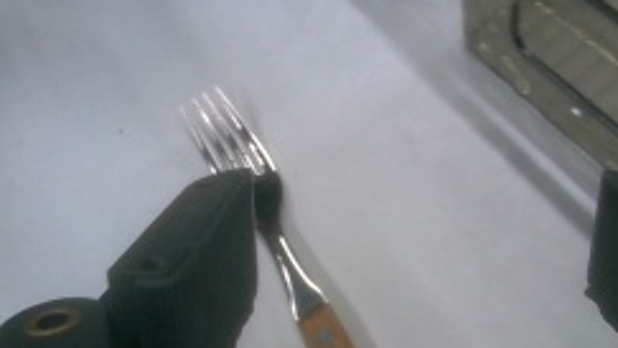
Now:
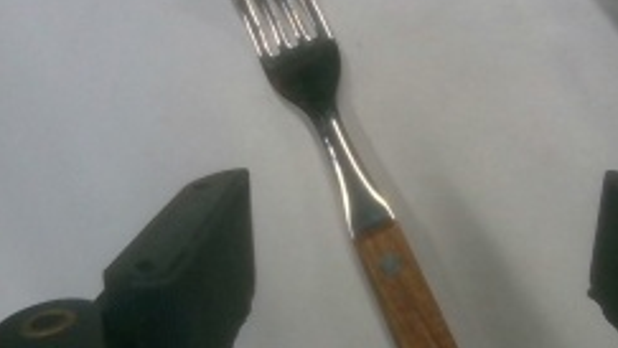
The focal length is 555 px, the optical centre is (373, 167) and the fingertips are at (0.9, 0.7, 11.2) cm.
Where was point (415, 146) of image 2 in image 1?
[342, 245]
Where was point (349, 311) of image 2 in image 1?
out of view
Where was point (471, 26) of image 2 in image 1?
[378, 151]
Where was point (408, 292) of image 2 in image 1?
out of view
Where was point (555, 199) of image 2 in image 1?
[452, 272]
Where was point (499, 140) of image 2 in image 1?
[406, 233]
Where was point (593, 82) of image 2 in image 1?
[472, 181]
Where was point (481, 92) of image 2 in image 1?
[390, 198]
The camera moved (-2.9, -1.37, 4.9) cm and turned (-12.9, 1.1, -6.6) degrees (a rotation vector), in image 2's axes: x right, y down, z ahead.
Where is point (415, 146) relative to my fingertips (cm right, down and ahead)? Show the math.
Match in image 1: (342, 245)
Lens distortion: small
Corrected for the turn = (342, 245) rotated by (12.9, -1.1, 6.6) degrees = (330, 115)
Shift in x = 330 - 415 = -85 px
Pixels from centre = 330 - 373 = -43 px
Depth = (focal length * move right - pixels from centre * move ahead) / shift = (555 * (-2.9) - (-43) * 4.9) / (-85) = (-1609.5 - (-210.7)) / (-85) = -1398.8 / (-85) = 16.5 cm
Right of the camera = (x - centre x) * depth / focal length = (415 - 373) * 16.5 / 555 = 1.2 cm
Down from the camera = (y - centre y) * depth / focal length = (146 - 167) * 16.5 / 555 = -0.6 cm
From the fingertips = (right, down, depth) - fingertips = (1.2, -0.6, 16.5) - (0.9, 0.7, 11.2) = (0.3, -1.3, 5.3) cm
Between the fingers? no
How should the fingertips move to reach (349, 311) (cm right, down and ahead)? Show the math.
Match in image 1: out of view, so can't triangulate
Estimated depth ~ 15.5 cm
Right of the camera = (x - centre x) * depth / focal length = (349 - 373) * 15.5 / 555 = -0.7 cm
Down from the camera = (y - centre y) * depth / focal length = (311 - 167) * 15.5 / 555 = 4.0 cm
From the fingertips = (right, down, depth) - fingertips = (-0.7, 4.0, 15.5) - (0.9, 0.7, 11.2) = (-1.6, 3.3, 4.3) cm
Between the fingers? no
